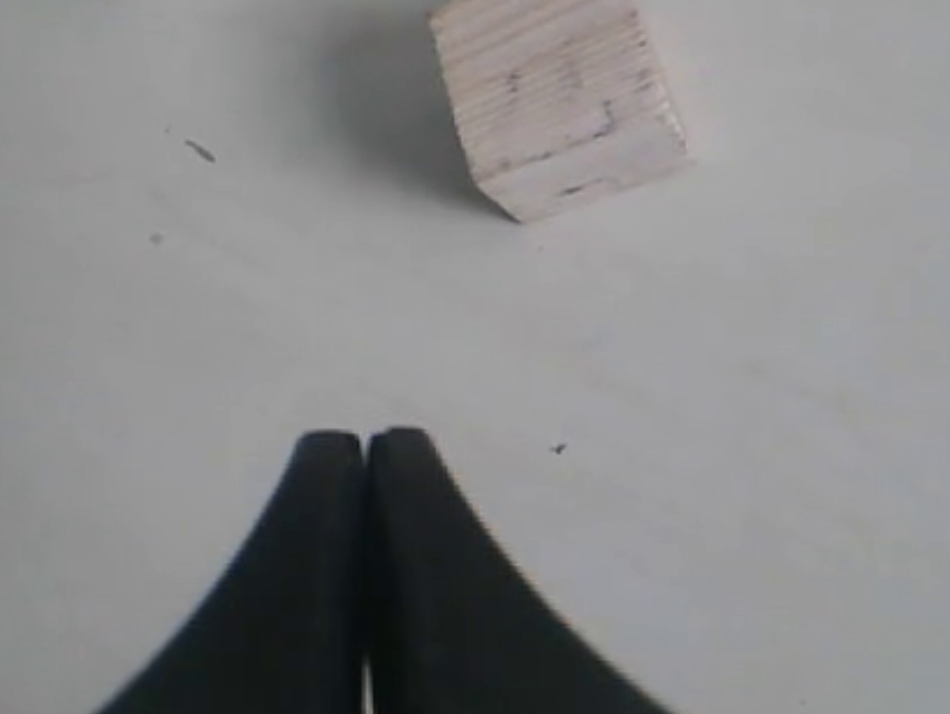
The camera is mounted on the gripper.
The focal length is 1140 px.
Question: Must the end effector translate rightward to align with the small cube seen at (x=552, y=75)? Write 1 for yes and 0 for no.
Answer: 1

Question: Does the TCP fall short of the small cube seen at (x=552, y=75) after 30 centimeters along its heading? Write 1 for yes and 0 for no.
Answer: 0

